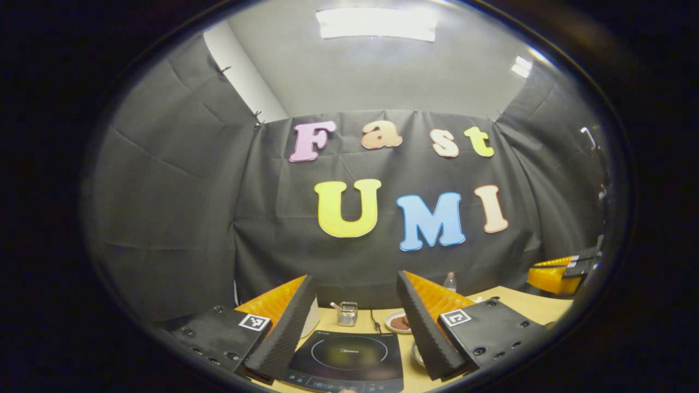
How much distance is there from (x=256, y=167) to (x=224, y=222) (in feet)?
1.513

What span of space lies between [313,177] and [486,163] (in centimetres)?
116.4

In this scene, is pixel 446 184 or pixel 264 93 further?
pixel 264 93

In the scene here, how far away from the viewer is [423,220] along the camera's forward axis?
33.38 inches

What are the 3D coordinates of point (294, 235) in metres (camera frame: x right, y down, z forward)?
(-0.289, 0.217, 0.874)

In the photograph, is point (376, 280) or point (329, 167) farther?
point (329, 167)

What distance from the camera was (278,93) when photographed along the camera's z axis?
6.637 ft

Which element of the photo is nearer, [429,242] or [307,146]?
[429,242]

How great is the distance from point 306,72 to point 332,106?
31.10 inches

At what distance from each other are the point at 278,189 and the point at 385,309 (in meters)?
0.963

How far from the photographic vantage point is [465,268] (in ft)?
2.283

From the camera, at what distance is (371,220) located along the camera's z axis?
87.2cm

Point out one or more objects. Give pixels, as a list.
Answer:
- black induction cooktop (350,354)
- steel pot (416,354)

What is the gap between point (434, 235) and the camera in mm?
812

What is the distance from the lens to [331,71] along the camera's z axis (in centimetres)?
173.3

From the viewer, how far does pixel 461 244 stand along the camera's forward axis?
29.97 inches

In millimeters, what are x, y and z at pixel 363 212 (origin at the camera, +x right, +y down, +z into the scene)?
(73, 73, 889)

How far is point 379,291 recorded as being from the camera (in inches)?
29.88
